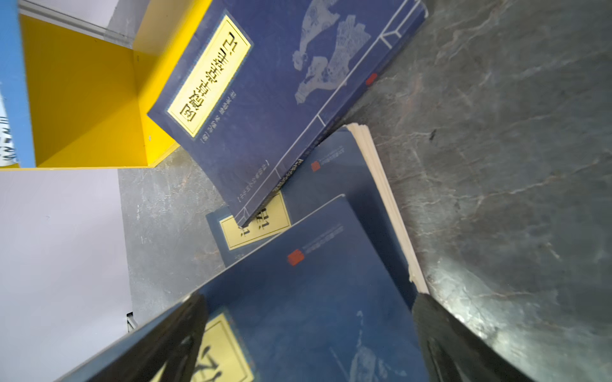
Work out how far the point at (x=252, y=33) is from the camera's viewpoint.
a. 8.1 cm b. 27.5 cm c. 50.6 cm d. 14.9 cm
d.

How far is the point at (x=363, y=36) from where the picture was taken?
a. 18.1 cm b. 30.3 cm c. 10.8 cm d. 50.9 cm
c.

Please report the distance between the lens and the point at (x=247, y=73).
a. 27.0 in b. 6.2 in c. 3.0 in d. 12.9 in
b.

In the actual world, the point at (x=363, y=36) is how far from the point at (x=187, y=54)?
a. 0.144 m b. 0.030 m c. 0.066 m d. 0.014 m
a.

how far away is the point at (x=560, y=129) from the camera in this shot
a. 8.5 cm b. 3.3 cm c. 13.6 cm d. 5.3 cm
a.

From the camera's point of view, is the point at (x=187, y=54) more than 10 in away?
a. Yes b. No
b.

